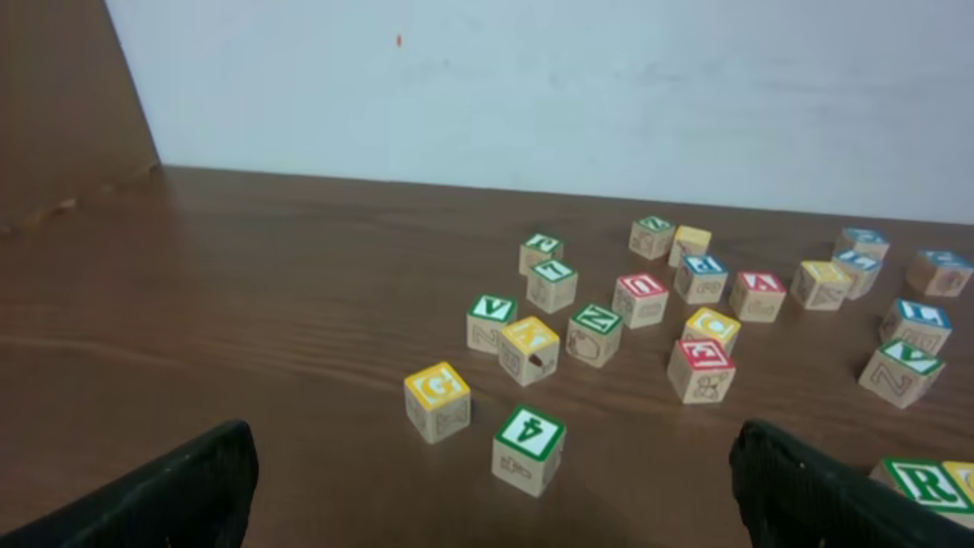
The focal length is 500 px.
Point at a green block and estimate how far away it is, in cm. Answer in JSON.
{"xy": [530, 448], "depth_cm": 25.6}
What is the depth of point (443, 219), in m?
0.543
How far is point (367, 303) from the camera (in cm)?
41.0
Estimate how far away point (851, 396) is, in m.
0.333
